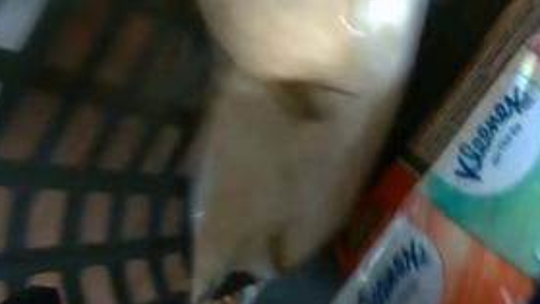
<question>Which has the larger distance to the camera, the surface at (415, 256) or the surface at (101, 163)?</question>
<answer>surface at (101, 163)</answer>
<question>depth from camera for the surface at (45, 55)
(in cm)</question>
<answer>19.4</answer>
<question>Depth estimate for the surface at (20, 237), please. (in cm)</question>
<answer>21.4</answer>
<question>Distance from camera to the surface at (132, 279) minus distance to the surface at (432, 221): what is it, in cm?</question>
<answer>6.9</answer>
<question>How far is the surface at (132, 279) located from the surface at (101, 163), in cm?</question>
<answer>4.9</answer>
<question>the depth at the surface at (515, 74), in cm?</question>
<answer>17.6</answer>
<question>Give the 3D distance separating the surface at (45, 55) and the surface at (515, 74). (in cm)</question>
<answer>14.1</answer>
